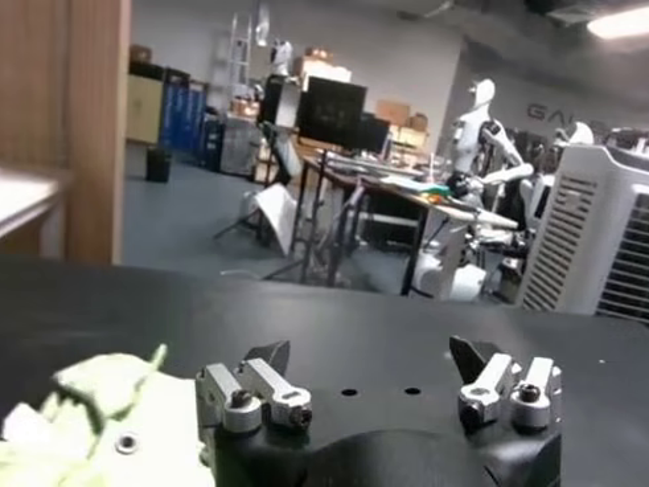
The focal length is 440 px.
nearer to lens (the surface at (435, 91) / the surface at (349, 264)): surface at (349, 264)
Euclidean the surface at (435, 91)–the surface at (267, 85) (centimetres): 487
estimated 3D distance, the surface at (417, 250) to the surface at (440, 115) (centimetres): 533
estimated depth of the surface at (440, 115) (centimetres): 722
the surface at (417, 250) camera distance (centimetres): 257
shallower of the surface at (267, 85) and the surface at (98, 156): surface at (98, 156)
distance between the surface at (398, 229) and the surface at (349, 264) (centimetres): 100
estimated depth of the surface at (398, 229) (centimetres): 421
